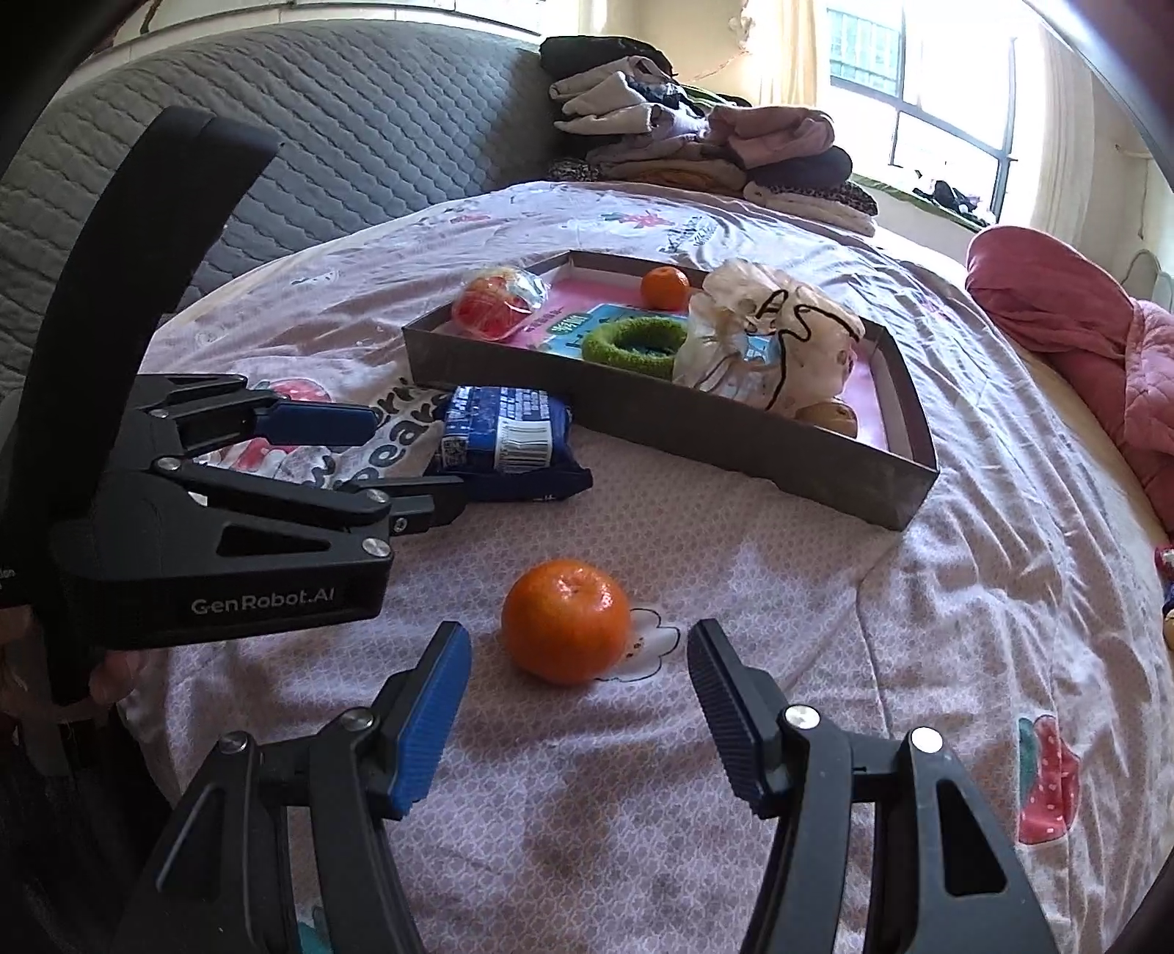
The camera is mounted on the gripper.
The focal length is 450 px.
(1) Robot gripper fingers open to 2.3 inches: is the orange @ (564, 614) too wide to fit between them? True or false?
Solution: false
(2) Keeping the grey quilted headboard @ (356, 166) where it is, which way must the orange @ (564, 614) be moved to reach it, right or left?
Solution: left
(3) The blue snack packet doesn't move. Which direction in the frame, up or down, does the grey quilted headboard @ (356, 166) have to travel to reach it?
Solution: down
